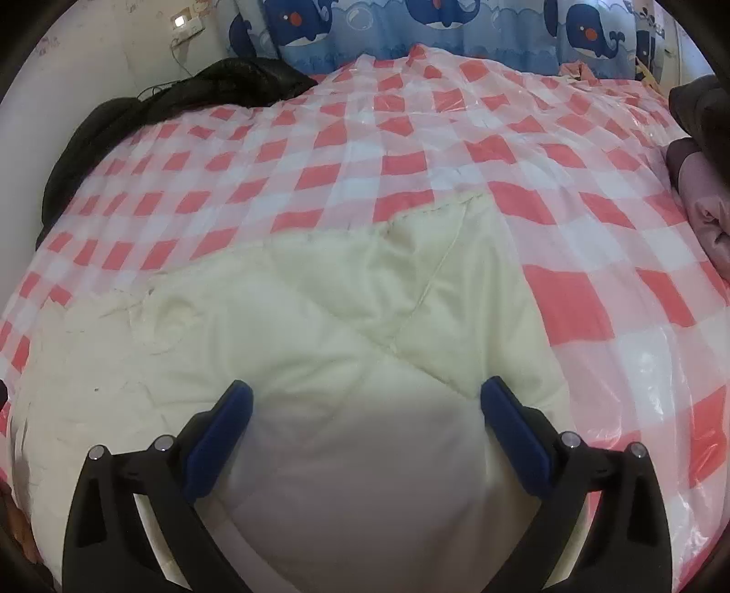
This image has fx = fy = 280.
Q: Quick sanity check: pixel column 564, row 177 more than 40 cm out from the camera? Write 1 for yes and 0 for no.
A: 0
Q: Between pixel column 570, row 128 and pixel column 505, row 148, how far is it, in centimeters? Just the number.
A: 16.9
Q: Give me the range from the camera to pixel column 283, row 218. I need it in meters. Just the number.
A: 0.270
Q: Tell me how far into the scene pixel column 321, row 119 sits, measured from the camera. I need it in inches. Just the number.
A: 15.8
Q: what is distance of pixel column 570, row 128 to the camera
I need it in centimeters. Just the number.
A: 27.3
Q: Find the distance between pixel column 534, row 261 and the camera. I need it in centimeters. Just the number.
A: 16.5
